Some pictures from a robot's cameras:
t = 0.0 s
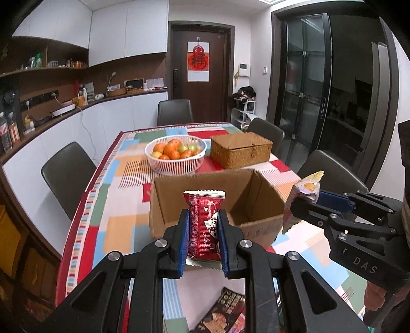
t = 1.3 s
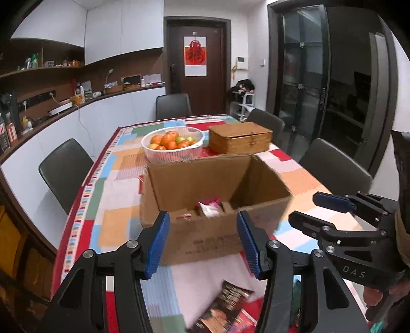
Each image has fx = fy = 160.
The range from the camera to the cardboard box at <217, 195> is 37.9 cm.
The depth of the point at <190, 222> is 19.3 cm.
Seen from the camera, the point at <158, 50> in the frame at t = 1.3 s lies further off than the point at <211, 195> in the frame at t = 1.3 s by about 119.3 cm.
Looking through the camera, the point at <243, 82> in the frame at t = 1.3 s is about 199.9 cm away.
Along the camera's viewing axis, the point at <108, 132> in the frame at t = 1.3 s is 174.0 cm out.
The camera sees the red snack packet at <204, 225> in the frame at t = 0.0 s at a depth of 10.9 cm.
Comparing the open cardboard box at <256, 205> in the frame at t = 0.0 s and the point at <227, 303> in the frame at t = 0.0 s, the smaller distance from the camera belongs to the point at <227, 303> in the frame at t = 0.0 s.
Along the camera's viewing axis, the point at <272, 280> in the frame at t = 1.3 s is 5.3 cm out.
